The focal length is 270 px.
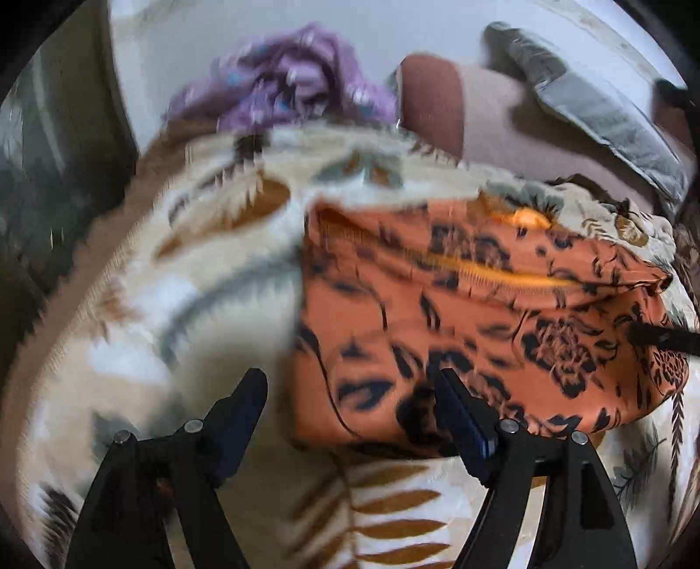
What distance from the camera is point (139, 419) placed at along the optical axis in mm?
145

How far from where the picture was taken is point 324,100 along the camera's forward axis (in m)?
0.359

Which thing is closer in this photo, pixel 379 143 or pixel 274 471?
pixel 274 471

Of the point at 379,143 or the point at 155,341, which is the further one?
the point at 379,143

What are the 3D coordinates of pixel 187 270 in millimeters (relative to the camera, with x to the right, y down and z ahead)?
(-166, -30, 238)

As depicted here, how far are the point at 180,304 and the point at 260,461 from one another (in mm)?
159

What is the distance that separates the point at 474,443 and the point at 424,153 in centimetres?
42.1

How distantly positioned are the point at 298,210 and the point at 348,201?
6.0cm

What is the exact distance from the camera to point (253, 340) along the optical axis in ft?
0.634

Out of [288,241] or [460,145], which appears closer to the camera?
[288,241]

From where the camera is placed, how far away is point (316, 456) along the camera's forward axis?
143mm

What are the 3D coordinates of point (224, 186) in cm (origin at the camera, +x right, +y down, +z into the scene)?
(-16.2, -14.8, 29.9)

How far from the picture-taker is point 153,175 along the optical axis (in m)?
0.355

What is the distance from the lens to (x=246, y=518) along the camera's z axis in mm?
114

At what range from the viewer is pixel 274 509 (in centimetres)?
12.0

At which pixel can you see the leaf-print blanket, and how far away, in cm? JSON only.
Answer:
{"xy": [183, 272], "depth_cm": 23.8}

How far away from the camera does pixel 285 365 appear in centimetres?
18.2

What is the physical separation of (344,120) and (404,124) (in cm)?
11.5
